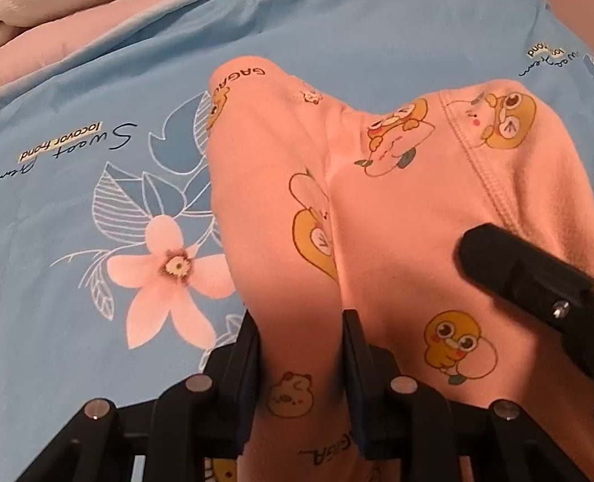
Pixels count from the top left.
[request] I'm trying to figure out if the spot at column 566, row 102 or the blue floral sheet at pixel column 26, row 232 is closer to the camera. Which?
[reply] the blue floral sheet at pixel column 26, row 232
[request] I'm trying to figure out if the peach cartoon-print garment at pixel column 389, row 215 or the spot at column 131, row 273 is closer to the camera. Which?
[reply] the peach cartoon-print garment at pixel column 389, row 215
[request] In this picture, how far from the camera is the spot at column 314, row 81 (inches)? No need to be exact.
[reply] approx. 11 in
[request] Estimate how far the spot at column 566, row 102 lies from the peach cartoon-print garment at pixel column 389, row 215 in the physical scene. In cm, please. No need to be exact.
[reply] approx. 34 cm
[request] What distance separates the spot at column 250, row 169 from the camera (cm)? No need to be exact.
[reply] approx. 12 cm
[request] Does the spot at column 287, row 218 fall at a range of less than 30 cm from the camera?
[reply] yes
